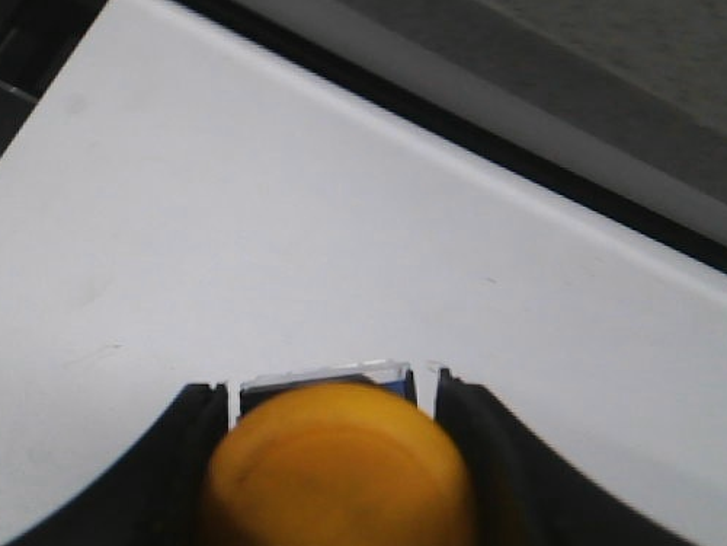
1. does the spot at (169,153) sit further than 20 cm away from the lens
Yes
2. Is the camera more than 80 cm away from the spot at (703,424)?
No
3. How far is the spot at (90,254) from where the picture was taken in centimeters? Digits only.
31.8
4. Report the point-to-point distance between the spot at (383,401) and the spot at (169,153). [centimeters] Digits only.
26.6
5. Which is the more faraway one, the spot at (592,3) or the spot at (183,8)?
spot at (183,8)
